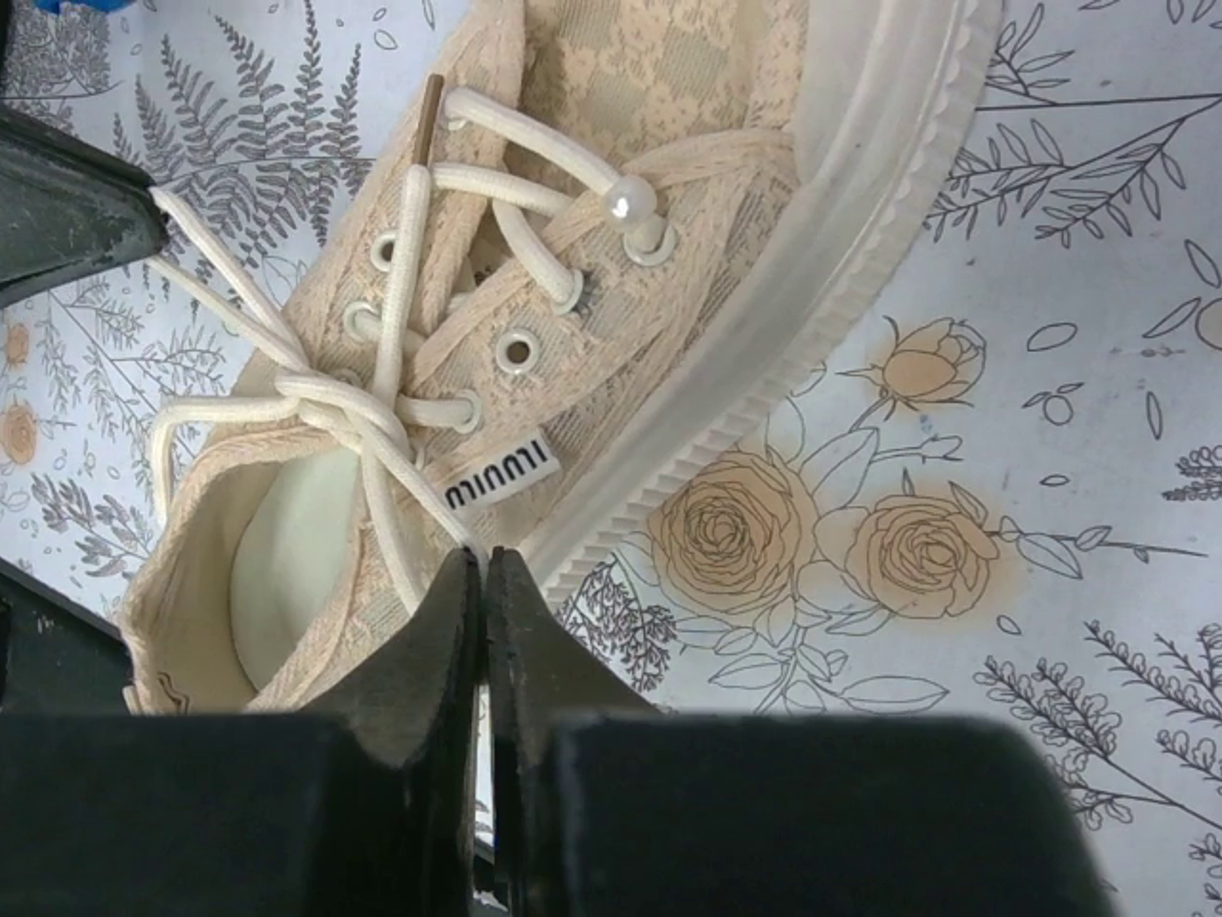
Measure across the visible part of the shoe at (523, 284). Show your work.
Real span ≈ 9.2 cm
Edges: (418, 102), (651, 506)
Apparent span = √((651 − 418)² + (506 − 102)²) = 466 px
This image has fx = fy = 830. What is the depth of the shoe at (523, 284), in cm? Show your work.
Distance from the camera = focal length × real span ÷ apparent span = 830 × 9.2 ÷ 466 = 16.4 cm
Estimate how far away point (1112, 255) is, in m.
0.150
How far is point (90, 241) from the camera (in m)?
0.178
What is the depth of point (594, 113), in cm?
16.7
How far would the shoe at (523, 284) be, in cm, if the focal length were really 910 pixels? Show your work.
Distance from the camera = focal length × real span ÷ apparent span = 910 × 9.2 ÷ 466 = 18.0 cm
